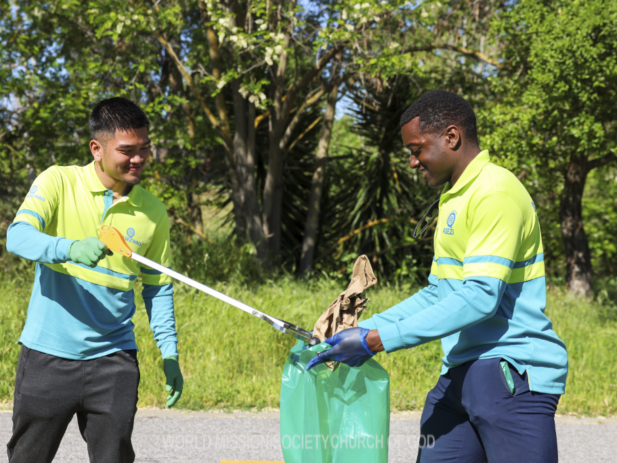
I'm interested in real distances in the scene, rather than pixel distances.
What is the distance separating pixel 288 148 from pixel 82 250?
31.5 ft

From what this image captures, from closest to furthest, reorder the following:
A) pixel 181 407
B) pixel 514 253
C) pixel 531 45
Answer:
pixel 514 253
pixel 181 407
pixel 531 45

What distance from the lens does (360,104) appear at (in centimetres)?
1181

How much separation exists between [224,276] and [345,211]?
154 inches

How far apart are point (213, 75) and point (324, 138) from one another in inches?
88.7

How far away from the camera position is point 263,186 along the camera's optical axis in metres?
11.7

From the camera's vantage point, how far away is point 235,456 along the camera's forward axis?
4224 mm

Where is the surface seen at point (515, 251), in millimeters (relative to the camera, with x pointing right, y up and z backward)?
(630, -60, -1971)

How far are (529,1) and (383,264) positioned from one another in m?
5.23

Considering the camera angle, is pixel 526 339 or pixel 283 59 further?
pixel 283 59

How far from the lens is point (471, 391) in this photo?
2.13 meters

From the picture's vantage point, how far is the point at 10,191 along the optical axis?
34.6ft

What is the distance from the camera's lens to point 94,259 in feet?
6.81

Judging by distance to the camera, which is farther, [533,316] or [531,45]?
[531,45]

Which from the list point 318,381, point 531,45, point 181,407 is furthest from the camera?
point 531,45

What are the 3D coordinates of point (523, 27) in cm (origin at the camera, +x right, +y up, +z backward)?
(319, 302, -960)

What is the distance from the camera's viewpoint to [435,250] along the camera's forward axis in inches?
90.7

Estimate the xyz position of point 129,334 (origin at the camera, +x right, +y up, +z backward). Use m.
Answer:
(-0.70, -0.40, -2.52)

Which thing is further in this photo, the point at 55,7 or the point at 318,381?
the point at 55,7

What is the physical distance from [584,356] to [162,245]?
5.17 metres

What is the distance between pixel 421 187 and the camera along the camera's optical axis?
1226 centimetres

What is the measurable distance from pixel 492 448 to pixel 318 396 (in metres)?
0.61

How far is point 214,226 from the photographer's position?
42.5 feet
